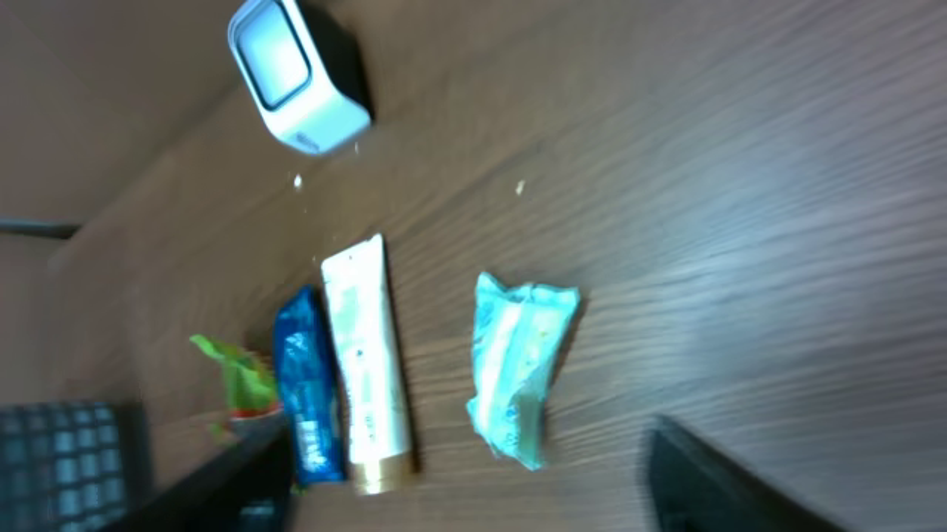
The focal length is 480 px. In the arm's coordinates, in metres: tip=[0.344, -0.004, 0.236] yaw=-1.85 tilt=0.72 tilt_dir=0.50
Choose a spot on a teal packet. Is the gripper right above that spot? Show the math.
Teal packet: pixel (524, 312)
Spot straight below the gripper: (674, 340)
Gap right in the picture ≈ -0.089 m
Gap up in the picture ≈ 0.016 m
Picture right, in the arm's axes = (cos(yaw), sin(yaw)) = (cos(-1.85), sin(-1.85)) = (-0.276, -0.961)
Picture up, in the arm's axes = (-sin(yaw), cos(yaw)) = (0.961, -0.276)
Move = gap right × picture right + gap up × picture up = -0.089 × (-0.276, -0.961) + 0.016 × (0.961, -0.276) = (0.040, 0.081) m
Target = tip + move = (0.344, -0.004) + (0.040, 0.081) = (0.384, 0.077) m
Length of the move = √(0.040² + 0.081²) = 0.090 m
Lined up (within 0.02 m)? 0.090 ≥ 0.02, so no
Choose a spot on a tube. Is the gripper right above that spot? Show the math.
Tube: pixel (352, 268)
Spot straight below the gripper: (674, 340)
Gap right in the picture ≈ -0.274 m
Gap up in the picture ≈ 0.050 m
Picture right, in the arm's axes = (cos(yaw), sin(yaw)) = (cos(-1.85), sin(-1.85)) = (-0.276, -0.961)
Picture up, in the arm's axes = (-sin(yaw), cos(yaw)) = (0.961, -0.276)
Move = gap right × picture right + gap up × picture up = -0.274 × (-0.276, -0.961) + 0.050 × (0.961, -0.276) = (0.124, 0.250) m
Target = tip + move = (0.344, -0.004) + (0.124, 0.250) = (0.468, 0.246) m
Length of the move = √(0.124² + 0.250²) = 0.279 m
Lined up (within 0.02 m)? 0.279 ≥ 0.02, so no
